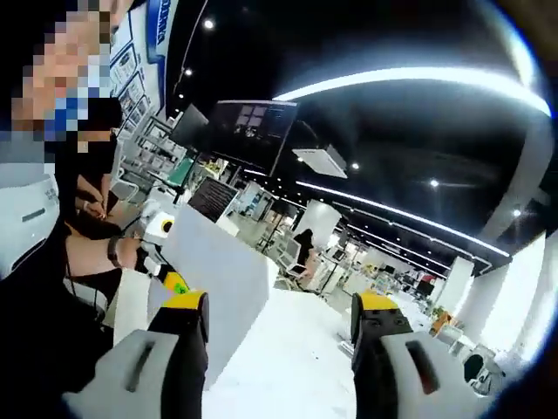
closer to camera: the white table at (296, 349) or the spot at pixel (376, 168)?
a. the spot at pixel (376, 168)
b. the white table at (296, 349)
b.
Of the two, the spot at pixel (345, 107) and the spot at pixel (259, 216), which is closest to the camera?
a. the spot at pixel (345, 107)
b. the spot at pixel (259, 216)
a.
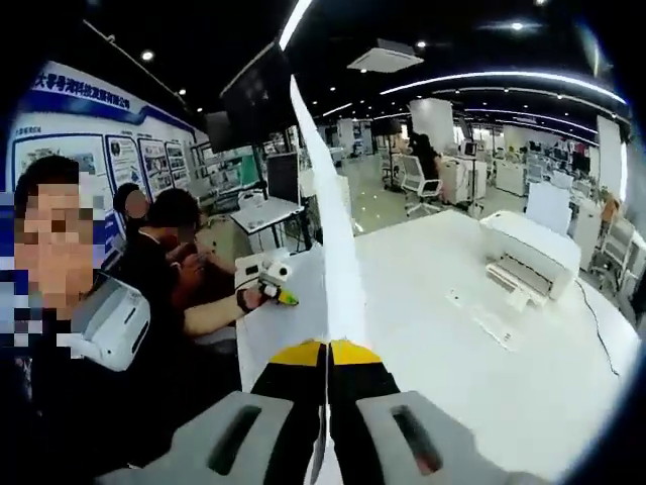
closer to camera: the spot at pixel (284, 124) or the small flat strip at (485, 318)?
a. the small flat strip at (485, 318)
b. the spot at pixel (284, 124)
a.
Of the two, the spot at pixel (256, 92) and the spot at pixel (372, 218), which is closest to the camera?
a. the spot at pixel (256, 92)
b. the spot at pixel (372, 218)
a.
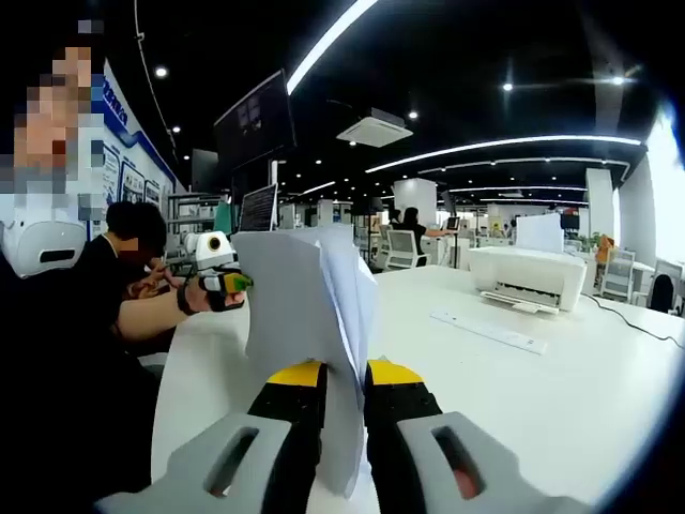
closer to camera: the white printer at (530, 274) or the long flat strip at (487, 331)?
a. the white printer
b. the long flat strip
b.
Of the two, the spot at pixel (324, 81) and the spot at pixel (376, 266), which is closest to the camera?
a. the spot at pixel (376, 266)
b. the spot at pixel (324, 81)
b.
